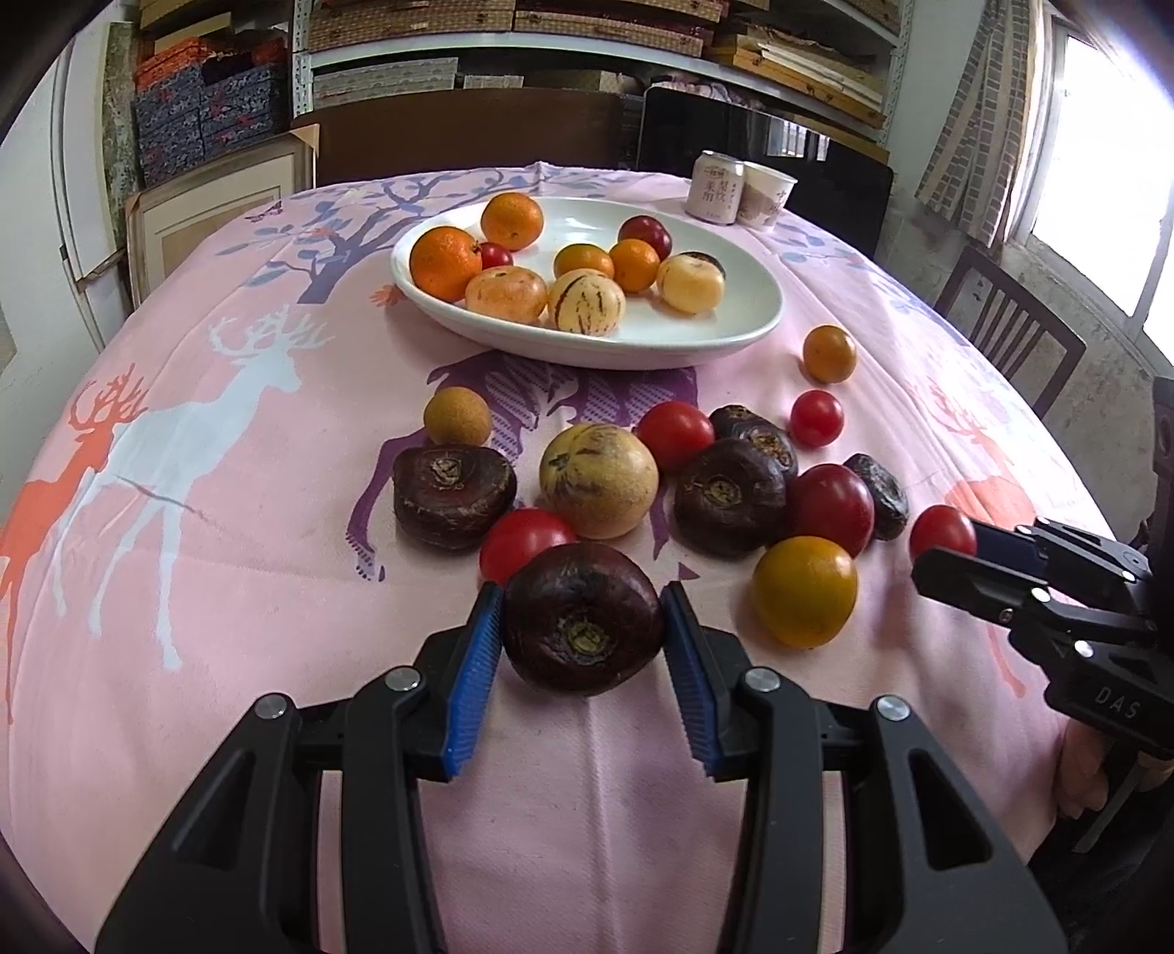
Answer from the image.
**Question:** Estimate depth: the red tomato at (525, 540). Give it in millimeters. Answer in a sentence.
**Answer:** Along the camera's viewing axis, the red tomato at (525, 540) is 131 millimeters out.

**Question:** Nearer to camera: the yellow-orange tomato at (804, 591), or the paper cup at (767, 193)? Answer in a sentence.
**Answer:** When the yellow-orange tomato at (804, 591) and the paper cup at (767, 193) are compared by distance to the camera, the closer is the yellow-orange tomato.

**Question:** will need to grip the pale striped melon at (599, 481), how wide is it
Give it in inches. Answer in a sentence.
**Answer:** To fit around the pale striped melon at (599, 481), the fingers should spread 1.6 inches.

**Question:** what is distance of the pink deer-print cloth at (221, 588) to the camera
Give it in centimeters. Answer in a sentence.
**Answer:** The range from the camera to the pink deer-print cloth at (221, 588) is 12.2 centimeters.

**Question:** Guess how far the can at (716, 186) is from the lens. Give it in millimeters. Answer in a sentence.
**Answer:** In this image, the depth of the can at (716, 186) is roughly 436 millimeters.

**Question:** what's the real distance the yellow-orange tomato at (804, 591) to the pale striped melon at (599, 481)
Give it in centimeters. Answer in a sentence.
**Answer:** The 3D distance between the yellow-orange tomato at (804, 591) and the pale striped melon at (599, 481) comes to 7.2 centimeters.

